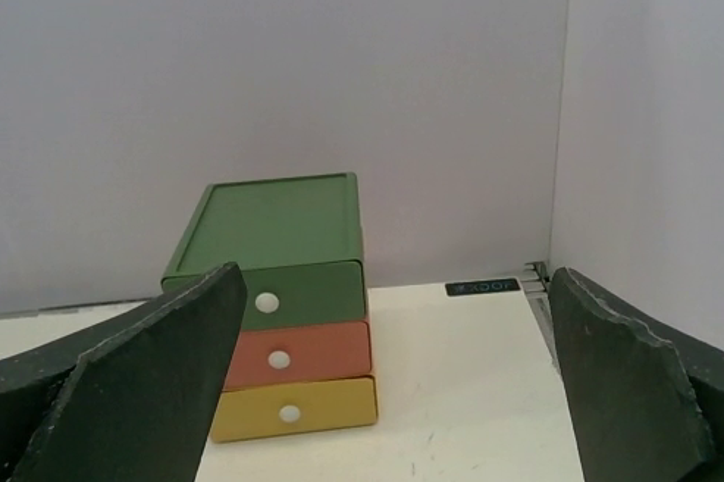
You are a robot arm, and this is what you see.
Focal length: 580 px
**Question:** Still short of the small white round knob at pixel (266, 301) after the jaws advance 6in straight ahead? True or false?
**Answer:** True.

**Question:** Could you work out how far sideways the hand has to go to line up with the small white round knob at pixel (266, 301)? (in inches)
**Answer:** In the left-right direction, the small white round knob at pixel (266, 301) is displaced from the claw by 5.5in to the left.

